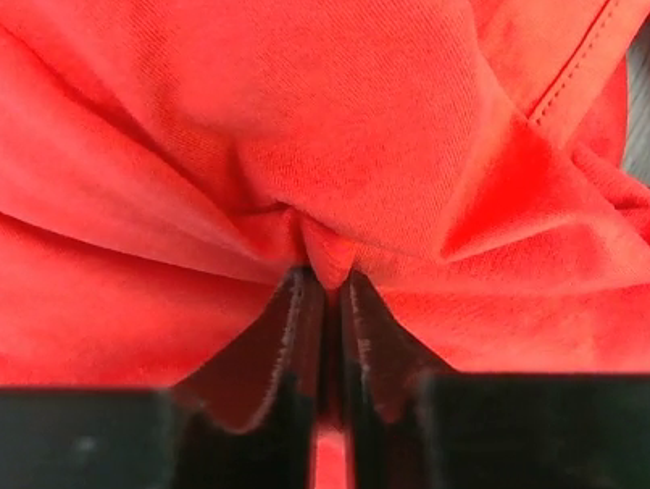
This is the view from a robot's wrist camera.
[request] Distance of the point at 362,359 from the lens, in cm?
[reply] 9.1 centimetres
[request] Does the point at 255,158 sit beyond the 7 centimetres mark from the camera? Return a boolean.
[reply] true
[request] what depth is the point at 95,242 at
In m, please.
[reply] 0.146 metres
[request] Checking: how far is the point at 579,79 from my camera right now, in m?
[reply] 0.128 metres
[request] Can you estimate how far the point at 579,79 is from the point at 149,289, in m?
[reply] 0.108 metres
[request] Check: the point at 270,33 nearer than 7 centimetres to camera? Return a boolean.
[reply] false
